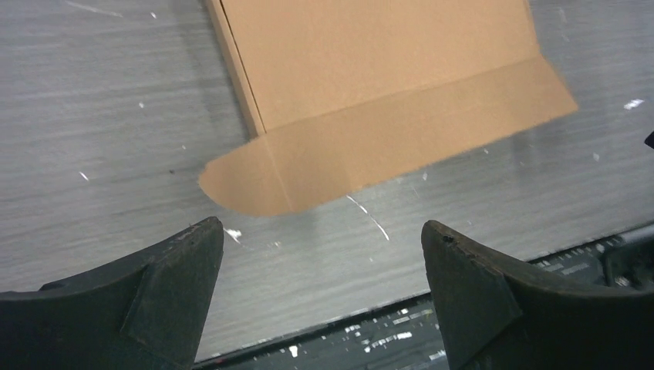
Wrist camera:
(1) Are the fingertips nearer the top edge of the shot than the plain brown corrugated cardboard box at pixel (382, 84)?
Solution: No.
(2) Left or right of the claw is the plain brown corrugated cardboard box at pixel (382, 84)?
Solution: Pretty sure it's right.
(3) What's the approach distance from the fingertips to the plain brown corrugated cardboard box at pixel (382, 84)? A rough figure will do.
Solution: About 138 mm.
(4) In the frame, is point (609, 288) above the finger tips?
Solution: No.
